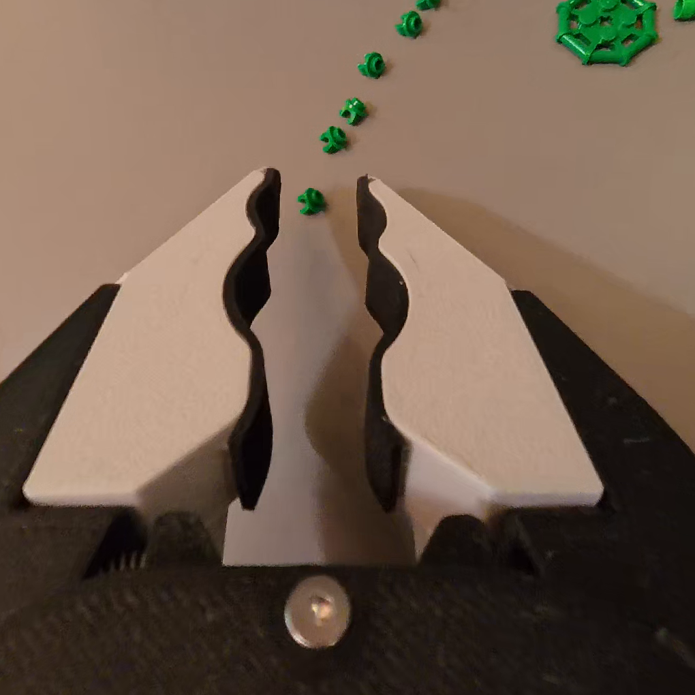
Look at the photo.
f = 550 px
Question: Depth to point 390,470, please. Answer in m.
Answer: roughly 0.083 meters

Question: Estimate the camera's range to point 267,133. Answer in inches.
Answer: roughly 6.6 inches

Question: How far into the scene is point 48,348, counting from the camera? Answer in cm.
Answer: roughly 8.3 centimeters

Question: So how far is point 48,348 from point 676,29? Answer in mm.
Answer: roughly 188 millimeters

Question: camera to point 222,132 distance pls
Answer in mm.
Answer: roughly 169 millimeters

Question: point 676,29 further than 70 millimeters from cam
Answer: yes

